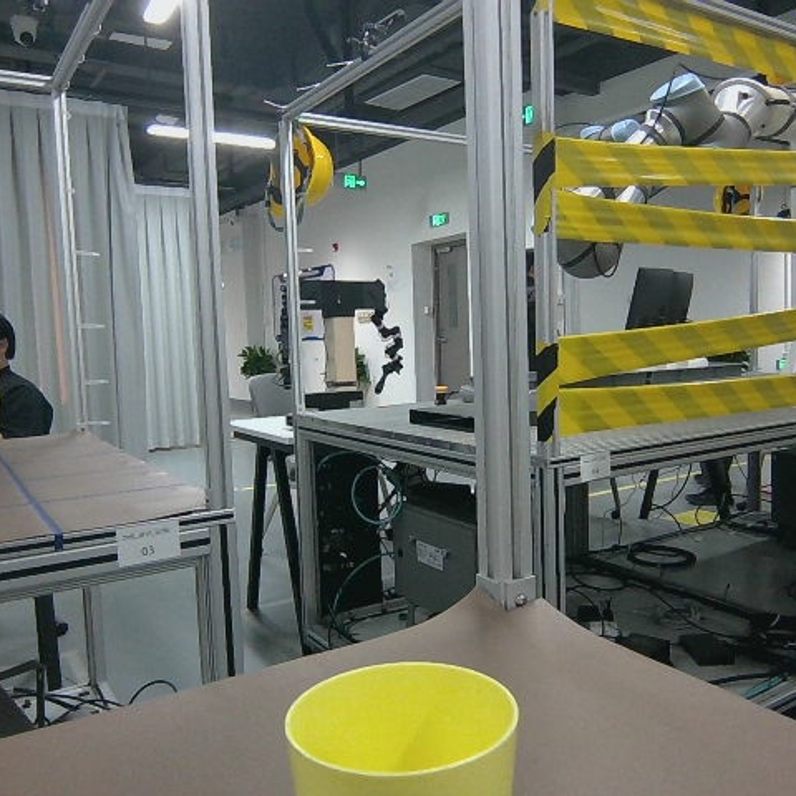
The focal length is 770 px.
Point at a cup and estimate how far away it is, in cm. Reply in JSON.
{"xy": [413, 728], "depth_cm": 29.8}
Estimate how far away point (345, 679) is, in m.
0.29
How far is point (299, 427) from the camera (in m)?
2.31
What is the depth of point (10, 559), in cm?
93.9
